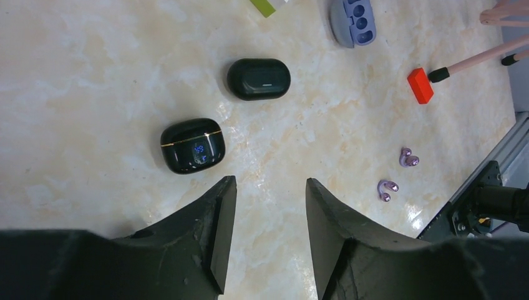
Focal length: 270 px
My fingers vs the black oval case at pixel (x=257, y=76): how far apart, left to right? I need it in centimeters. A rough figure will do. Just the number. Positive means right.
-1
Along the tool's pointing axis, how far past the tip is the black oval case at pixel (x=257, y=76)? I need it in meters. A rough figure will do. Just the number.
0.13
